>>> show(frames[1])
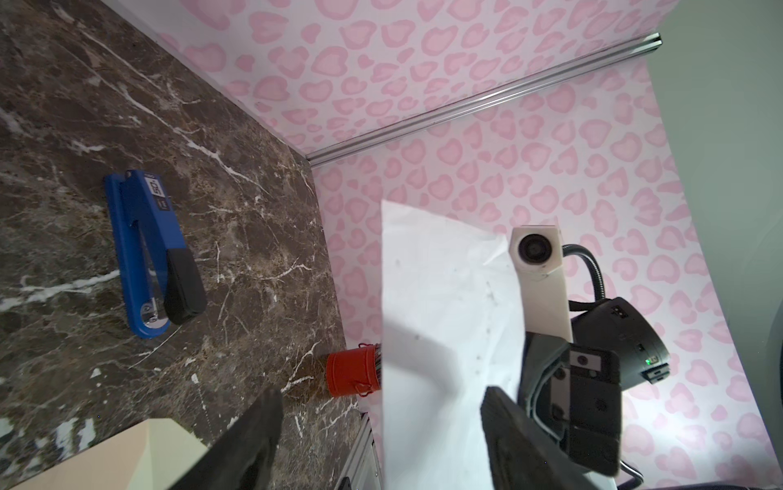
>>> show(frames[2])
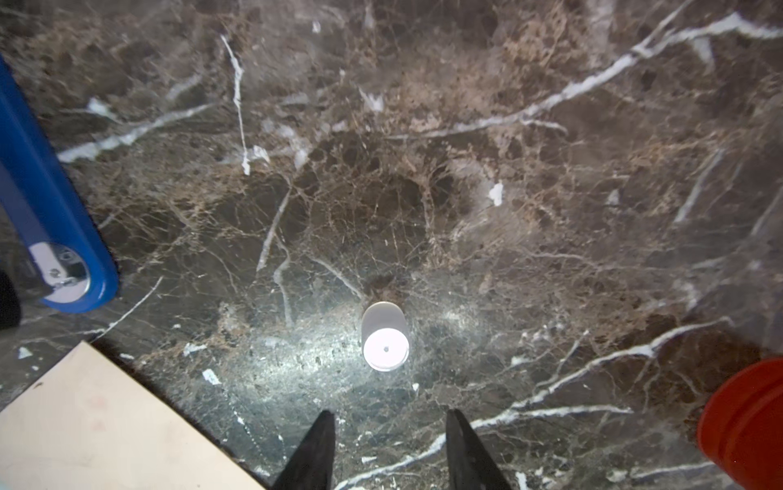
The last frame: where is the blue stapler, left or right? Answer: Left
